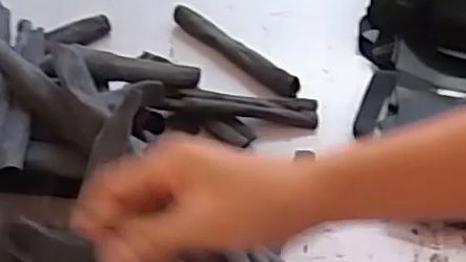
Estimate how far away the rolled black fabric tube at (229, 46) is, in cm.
79.5
